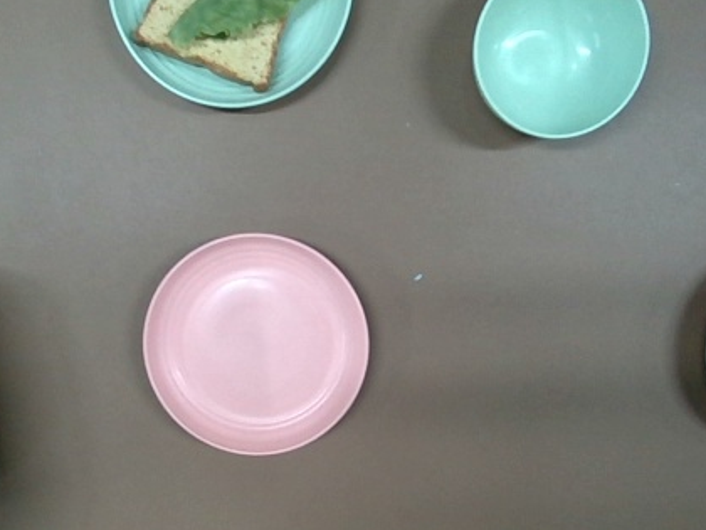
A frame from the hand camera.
Input: In camera terms, the target is the pink plate @ [256, 340]: what left/right, up/down and forward/back move should the blue plate @ [308, 14] make to get there?
Output: Left 4.6 centimeters; down 26.8 centimeters; forward 5.8 centimeters
Input: Is the pink plate @ [256, 340] narrow enough for the robot's fingers, which open to 30 centimeters?
Output: Yes
